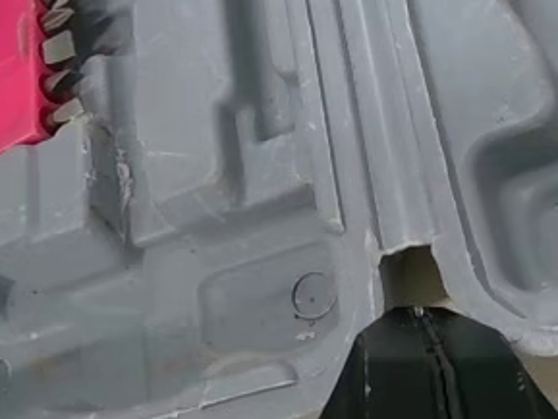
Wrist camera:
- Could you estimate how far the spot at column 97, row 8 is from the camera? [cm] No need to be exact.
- The distance from the camera to the spot at column 97, row 8 is 17 centimeters.
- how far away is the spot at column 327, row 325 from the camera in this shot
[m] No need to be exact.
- From the lens, the spot at column 327, row 325 is about 0.11 meters away.
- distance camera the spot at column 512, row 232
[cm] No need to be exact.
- The distance between the lens and the spot at column 512, row 232 is 10 centimeters.
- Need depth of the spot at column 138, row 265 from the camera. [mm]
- Along the camera's viewing axis, the spot at column 138, row 265 is 138 millimeters out.
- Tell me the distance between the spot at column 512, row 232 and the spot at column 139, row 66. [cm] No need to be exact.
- The Euclidean distance from the spot at column 512, row 232 to the spot at column 139, row 66 measures 8 centimeters.
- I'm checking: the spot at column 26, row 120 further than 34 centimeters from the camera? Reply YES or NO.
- NO
